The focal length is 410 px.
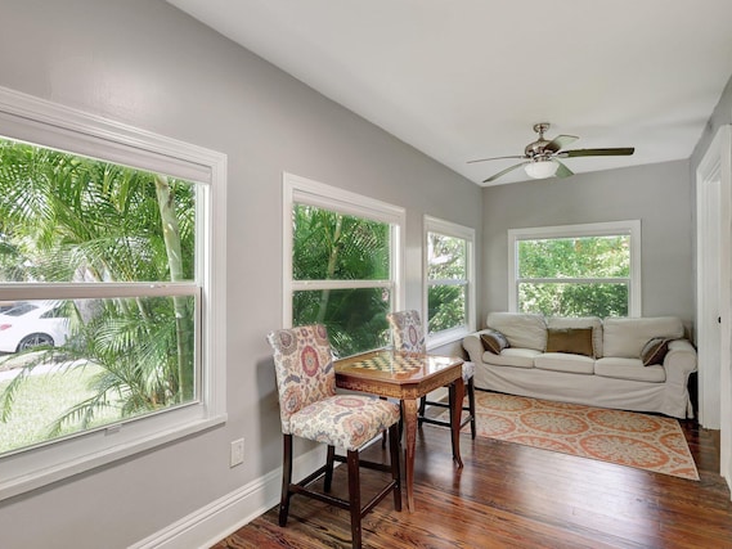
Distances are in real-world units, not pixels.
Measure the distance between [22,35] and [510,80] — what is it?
7.91 ft

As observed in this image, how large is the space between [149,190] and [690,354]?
4.35 meters

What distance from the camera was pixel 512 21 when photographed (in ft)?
6.52

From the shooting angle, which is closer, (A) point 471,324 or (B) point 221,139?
(B) point 221,139

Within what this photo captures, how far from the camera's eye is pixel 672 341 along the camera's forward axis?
3943mm

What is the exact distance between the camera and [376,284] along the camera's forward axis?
339 cm

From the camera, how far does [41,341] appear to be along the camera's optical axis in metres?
1.59

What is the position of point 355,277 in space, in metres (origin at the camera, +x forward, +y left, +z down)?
(3.21, 0.08, 0.02)

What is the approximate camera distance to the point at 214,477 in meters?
2.07

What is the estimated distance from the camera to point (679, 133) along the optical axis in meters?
3.43

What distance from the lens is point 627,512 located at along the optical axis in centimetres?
219

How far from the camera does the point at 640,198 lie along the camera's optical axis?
4.49 m

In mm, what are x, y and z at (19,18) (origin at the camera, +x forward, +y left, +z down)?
(1472, 1194, -886)

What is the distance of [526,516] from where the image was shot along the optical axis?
85.9 inches

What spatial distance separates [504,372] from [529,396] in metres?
0.34

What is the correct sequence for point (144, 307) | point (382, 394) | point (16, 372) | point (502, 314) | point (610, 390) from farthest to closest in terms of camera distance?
1. point (502, 314)
2. point (610, 390)
3. point (382, 394)
4. point (144, 307)
5. point (16, 372)

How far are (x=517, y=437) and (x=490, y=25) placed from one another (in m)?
2.89

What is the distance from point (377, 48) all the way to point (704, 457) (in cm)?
351

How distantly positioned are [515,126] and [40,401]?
11.3 ft

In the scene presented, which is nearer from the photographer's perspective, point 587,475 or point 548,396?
point 587,475

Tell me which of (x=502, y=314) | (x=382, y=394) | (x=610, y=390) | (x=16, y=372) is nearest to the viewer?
(x=16, y=372)

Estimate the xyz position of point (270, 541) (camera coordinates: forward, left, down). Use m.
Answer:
(2.03, 0.46, 1.31)

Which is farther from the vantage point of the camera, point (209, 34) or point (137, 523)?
point (209, 34)
